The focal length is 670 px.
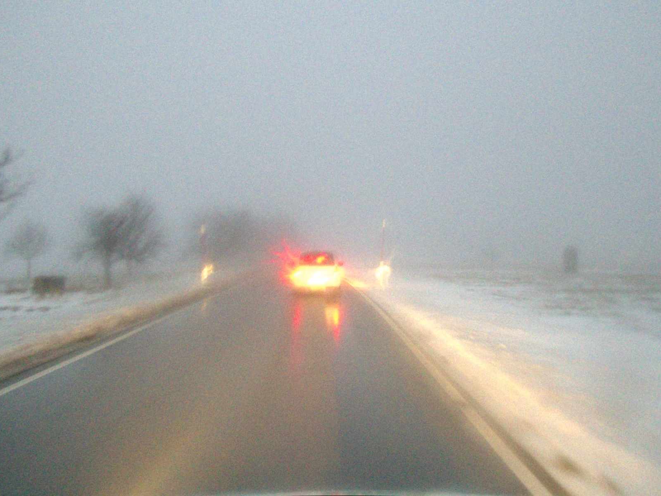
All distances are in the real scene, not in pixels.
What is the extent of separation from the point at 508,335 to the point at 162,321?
6792mm

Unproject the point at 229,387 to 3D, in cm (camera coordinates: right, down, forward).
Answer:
(-110, 144, 728)

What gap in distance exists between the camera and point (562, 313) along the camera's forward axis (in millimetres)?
16690

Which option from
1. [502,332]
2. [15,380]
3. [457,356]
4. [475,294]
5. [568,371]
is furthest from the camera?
[475,294]

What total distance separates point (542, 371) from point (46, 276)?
18.7m

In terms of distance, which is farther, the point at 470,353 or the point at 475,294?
the point at 475,294

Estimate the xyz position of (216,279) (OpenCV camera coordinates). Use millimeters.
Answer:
(-4353, 1132, 25513)

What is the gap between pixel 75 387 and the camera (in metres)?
7.07

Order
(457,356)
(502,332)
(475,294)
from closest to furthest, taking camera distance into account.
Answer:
(457,356) < (502,332) < (475,294)

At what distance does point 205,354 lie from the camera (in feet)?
30.8

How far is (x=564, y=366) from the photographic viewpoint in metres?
8.72

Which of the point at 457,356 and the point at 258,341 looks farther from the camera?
the point at 258,341

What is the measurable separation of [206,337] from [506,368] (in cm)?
501

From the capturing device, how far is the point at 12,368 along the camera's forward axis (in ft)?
27.3

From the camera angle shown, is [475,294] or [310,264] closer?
[310,264]

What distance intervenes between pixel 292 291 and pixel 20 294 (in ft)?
29.7

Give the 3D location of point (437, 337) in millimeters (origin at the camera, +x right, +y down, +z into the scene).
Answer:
(1842, 1452, 11431)

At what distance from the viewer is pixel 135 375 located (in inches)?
313

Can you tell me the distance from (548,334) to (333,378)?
6.16 metres

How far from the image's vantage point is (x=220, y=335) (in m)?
11.1

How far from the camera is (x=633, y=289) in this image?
2659cm

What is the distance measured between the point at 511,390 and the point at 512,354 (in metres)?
2.22

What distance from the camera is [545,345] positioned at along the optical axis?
430 inches
